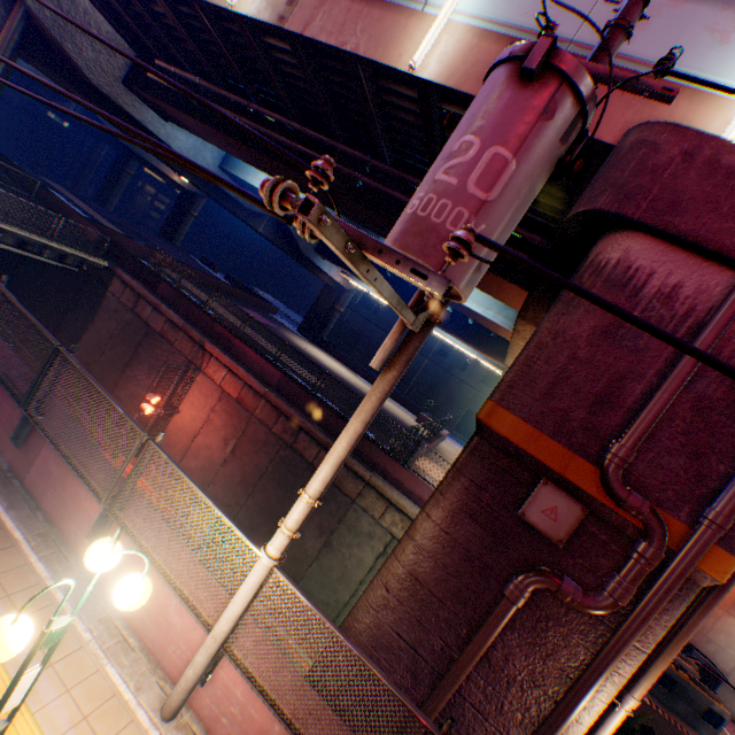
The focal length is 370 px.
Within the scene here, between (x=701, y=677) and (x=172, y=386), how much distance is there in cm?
2440

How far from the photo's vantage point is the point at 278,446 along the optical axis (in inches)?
643

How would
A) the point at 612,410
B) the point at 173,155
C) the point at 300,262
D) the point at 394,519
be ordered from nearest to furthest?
the point at 173,155 → the point at 612,410 → the point at 394,519 → the point at 300,262

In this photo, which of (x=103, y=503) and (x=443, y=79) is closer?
(x=103, y=503)

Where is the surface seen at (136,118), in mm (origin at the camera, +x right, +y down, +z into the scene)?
(-9800, -10529, 15562)

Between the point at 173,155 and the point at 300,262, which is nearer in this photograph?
the point at 173,155

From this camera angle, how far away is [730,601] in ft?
56.2

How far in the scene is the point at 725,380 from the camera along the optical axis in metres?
4.26

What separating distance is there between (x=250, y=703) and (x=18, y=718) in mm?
2189

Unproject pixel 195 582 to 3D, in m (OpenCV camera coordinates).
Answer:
(-2.04, 2.56, 4.37)

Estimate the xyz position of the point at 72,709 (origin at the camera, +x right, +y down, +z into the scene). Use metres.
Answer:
(-3.09, 3.58, 3.85)

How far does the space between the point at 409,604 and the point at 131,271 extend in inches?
882

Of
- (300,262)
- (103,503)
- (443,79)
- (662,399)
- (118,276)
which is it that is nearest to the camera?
(662,399)

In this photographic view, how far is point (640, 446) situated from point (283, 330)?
33.9 metres

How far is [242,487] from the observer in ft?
54.7

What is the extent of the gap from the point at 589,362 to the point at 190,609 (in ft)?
18.8

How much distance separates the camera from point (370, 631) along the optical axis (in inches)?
210

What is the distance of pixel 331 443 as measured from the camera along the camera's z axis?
15.3 meters

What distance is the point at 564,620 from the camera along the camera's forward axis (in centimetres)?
458

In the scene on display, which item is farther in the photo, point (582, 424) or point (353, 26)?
point (353, 26)

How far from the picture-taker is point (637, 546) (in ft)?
13.8

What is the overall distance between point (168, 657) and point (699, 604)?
21.7 ft

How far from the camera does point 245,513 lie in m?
16.5
